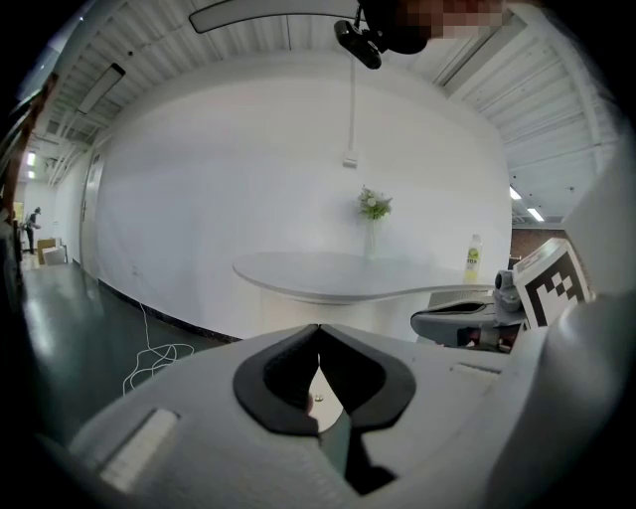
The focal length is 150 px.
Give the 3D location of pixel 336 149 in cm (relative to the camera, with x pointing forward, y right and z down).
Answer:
(78.8, 11.1, -63.3)

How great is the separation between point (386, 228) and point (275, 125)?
94.4cm

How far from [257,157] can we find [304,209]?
1.437 ft

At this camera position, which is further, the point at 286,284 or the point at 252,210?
the point at 252,210

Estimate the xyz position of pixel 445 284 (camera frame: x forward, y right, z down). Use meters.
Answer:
(0.350, 0.367, 0.086)

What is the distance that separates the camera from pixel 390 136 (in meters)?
0.786

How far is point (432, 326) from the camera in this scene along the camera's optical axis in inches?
5.11

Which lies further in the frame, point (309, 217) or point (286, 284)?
point (309, 217)

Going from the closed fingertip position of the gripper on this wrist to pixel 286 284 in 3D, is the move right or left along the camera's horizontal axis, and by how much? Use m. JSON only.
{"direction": "left", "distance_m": 0.062}

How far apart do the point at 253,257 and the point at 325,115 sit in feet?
3.233

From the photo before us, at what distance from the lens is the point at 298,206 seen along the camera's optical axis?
817 millimetres

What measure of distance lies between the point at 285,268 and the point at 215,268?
2.424 ft

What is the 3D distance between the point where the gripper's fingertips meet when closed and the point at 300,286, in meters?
0.149

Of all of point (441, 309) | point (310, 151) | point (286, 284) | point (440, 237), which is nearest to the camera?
point (441, 309)

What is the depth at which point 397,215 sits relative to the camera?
84.2 centimetres

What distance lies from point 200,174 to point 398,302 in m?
1.550

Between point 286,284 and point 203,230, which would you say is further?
point 203,230

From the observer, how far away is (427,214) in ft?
2.778

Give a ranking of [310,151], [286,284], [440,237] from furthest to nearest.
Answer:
[440,237] > [310,151] > [286,284]

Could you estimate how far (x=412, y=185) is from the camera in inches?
32.48

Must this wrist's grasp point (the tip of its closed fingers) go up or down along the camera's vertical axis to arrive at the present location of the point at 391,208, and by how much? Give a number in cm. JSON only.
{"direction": "up", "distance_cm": 29.1}

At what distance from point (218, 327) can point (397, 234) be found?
1.364 m

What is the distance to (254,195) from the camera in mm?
801

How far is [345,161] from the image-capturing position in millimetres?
772

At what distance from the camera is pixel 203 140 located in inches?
28.94

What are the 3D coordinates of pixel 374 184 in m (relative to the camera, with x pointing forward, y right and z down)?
(0.818, 0.337, -0.423)

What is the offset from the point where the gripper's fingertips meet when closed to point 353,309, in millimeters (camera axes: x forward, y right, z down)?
(229, 76, 76)
